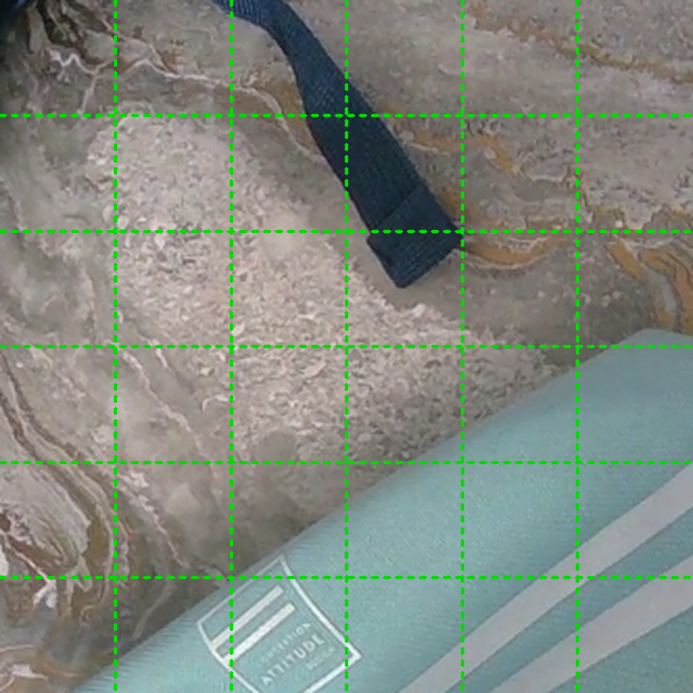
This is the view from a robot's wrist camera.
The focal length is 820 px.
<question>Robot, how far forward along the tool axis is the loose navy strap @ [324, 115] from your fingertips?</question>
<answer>13.1 centimetres</answer>
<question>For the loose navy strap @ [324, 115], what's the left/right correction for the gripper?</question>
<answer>0.3 centimetres right</answer>
